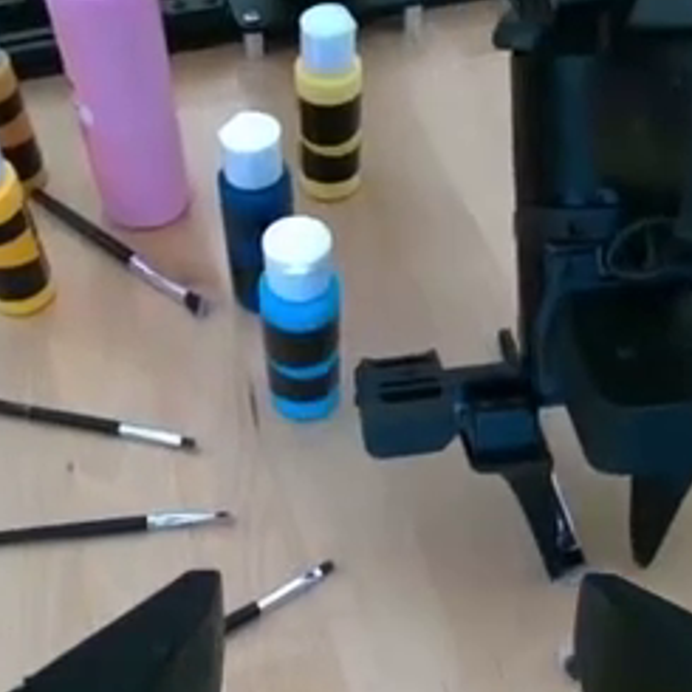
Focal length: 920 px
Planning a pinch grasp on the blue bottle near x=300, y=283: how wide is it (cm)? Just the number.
3.0

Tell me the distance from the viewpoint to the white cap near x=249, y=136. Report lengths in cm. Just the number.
39.2

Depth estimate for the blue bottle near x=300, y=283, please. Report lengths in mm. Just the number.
361

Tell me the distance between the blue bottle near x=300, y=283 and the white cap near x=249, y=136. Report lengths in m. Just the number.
0.078

